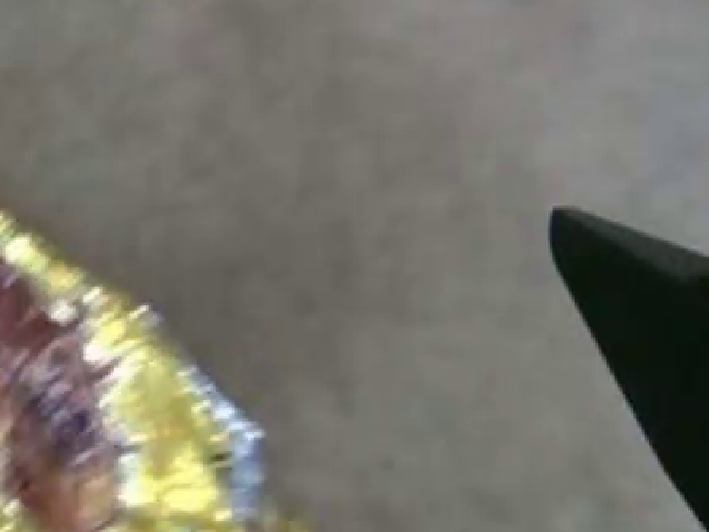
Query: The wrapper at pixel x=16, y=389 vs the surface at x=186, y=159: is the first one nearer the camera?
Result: yes
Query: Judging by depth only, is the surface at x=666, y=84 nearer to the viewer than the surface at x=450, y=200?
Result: no
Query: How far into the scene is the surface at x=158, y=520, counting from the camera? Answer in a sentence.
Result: It's 9.9 inches away.
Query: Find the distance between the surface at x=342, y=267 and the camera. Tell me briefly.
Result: Estimated at 12.5 inches.
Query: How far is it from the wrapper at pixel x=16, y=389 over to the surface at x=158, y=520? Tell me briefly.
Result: 2.2 inches or so.
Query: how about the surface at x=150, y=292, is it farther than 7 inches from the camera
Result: yes
